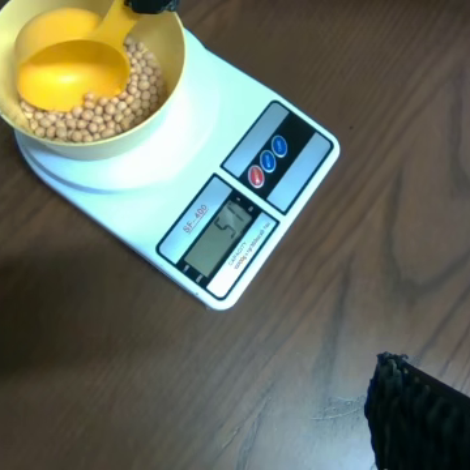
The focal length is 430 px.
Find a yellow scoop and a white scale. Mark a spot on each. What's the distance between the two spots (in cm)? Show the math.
Yellow scoop: at (71, 58), depth ~ 24.2 cm
White scale: at (201, 204), depth ~ 28.1 cm
Gap across the image ~ 11.2 cm
Depth gap = 28.1 - 24.2 = 3.9 cm
Total distance = sqrt(gap across the image**2 + depth gap**2) = sqrt(11.2**2 + 3.9**2) = 11.9 cm
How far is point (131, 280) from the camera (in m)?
0.285
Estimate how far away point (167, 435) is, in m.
0.257
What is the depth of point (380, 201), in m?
0.304
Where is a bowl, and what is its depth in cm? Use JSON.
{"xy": [158, 30], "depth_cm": 26.3}
